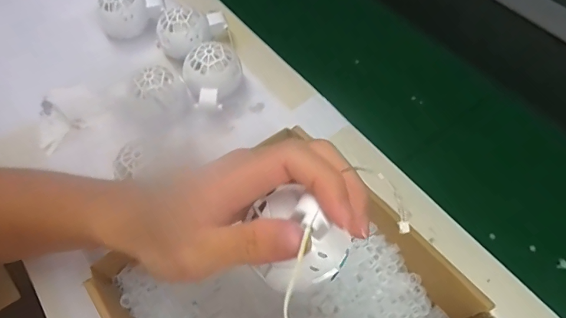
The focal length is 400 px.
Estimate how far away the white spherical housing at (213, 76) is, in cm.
42.6
